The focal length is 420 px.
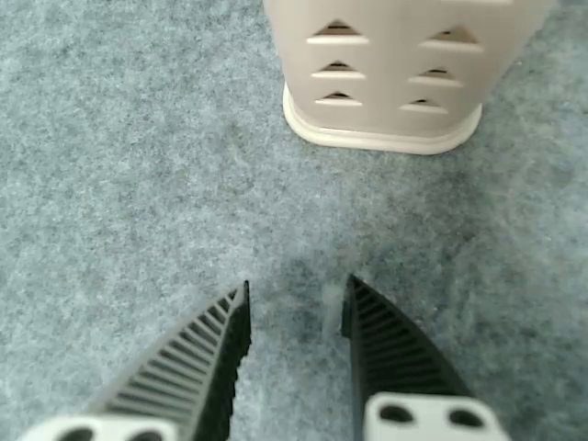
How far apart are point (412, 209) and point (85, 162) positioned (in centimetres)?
9.6

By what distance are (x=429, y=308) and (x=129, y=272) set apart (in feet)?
0.28

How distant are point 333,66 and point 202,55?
5.6cm

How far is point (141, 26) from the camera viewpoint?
0.13m

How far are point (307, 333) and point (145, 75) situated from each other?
8.9cm

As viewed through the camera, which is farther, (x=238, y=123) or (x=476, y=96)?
(x=238, y=123)

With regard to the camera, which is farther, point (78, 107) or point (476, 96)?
point (78, 107)

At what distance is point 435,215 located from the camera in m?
0.11

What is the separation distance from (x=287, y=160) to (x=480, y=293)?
0.06m

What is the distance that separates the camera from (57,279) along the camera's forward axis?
123 millimetres

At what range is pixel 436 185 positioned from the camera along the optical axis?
0.376ft

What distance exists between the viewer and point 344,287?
4.51 inches

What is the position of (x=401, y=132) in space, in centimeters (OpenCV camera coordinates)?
(3.1, -2.2, 11.2)

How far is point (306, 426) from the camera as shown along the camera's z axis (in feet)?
0.36

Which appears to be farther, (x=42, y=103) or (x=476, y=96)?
(x=42, y=103)

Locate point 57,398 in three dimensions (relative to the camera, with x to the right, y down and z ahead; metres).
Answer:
(-0.064, 0.052, 0.118)

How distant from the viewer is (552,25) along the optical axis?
119 millimetres

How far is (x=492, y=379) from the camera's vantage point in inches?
4.28

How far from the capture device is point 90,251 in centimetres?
12.3

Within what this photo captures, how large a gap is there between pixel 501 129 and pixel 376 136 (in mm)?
34

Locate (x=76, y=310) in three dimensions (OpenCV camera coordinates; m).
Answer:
(-0.060, 0.027, 0.121)
